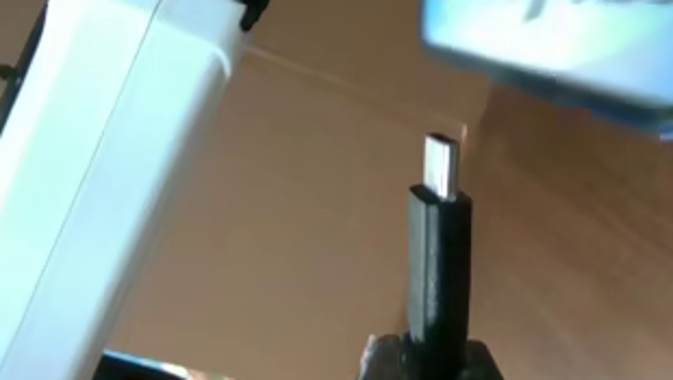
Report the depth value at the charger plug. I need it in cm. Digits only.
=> 9.0
